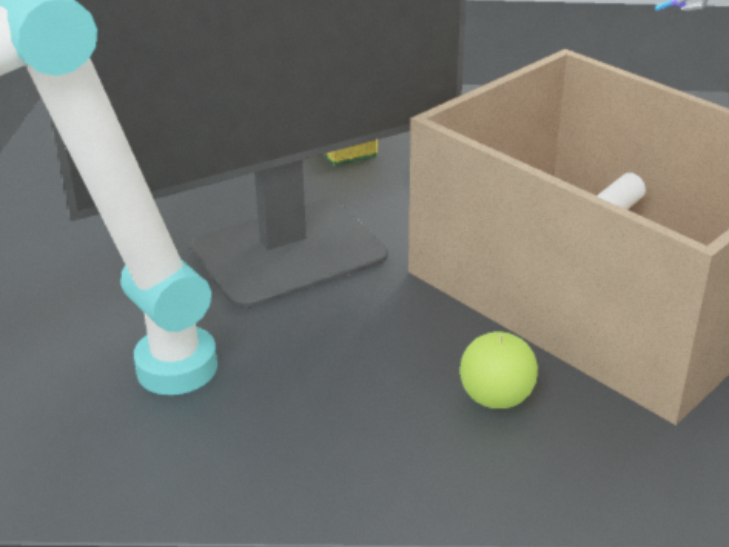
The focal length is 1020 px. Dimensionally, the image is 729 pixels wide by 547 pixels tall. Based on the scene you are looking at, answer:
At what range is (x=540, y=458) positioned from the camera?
104.2 cm

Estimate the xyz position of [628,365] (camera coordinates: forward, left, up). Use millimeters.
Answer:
(1092, -286, -101)

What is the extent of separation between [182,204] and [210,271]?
18.8 cm

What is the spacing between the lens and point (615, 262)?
1043 millimetres

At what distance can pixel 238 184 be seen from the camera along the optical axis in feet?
4.912

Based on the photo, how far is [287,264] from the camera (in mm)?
1313

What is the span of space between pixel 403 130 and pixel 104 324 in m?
0.443

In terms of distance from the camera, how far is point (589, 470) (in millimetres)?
1027

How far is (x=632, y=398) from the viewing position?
110.8cm

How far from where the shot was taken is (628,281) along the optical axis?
1041 millimetres

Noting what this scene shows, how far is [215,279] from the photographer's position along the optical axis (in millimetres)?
1291

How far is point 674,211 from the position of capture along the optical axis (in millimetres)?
1316

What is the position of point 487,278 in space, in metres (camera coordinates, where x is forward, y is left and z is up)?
(1.203, -0.146, -0.006)

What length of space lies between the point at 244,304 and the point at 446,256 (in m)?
0.250

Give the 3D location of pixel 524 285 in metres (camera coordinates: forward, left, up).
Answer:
(1.161, -0.184, -0.014)
